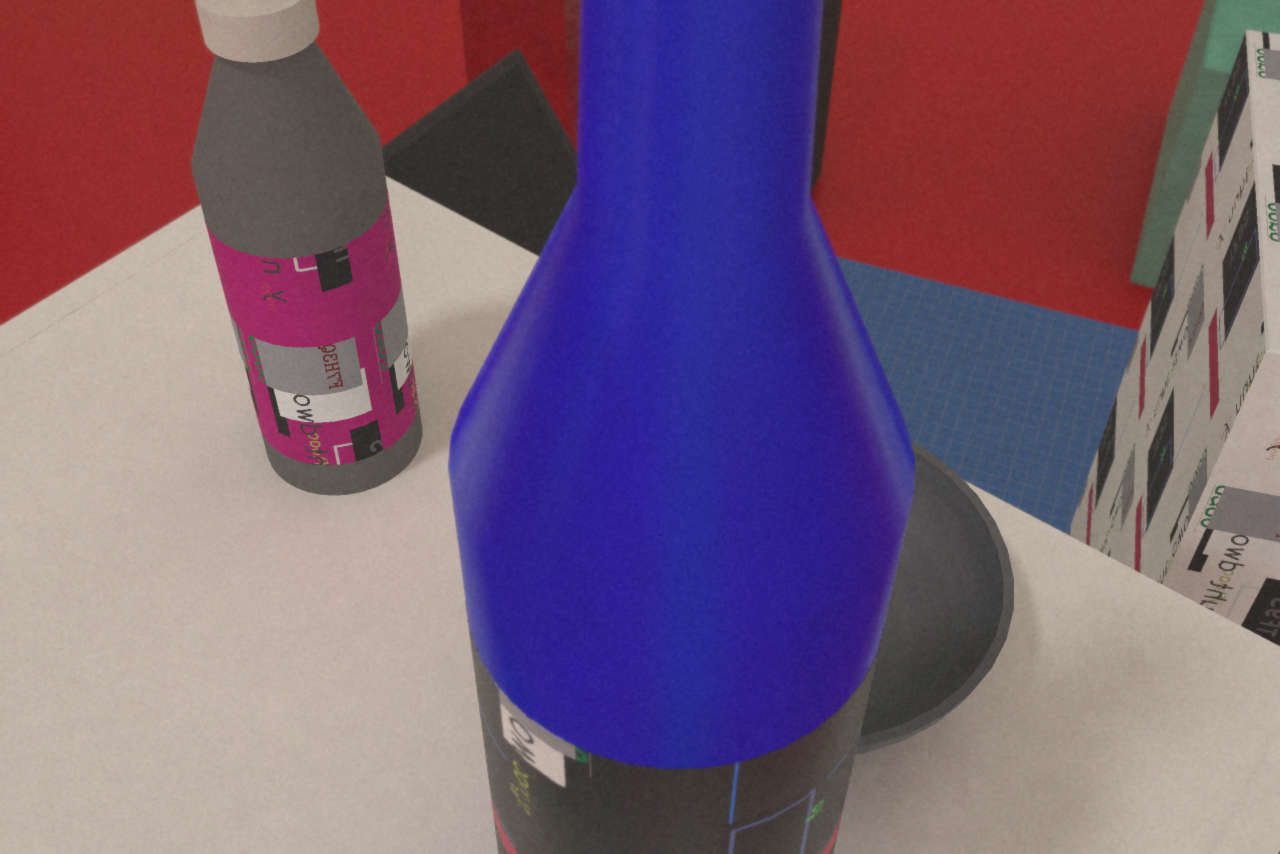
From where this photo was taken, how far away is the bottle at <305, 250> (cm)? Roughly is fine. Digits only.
40
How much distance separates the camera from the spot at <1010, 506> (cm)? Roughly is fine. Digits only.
47
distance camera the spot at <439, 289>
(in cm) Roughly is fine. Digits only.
54
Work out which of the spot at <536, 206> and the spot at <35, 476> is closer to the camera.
spot at <35, 476>
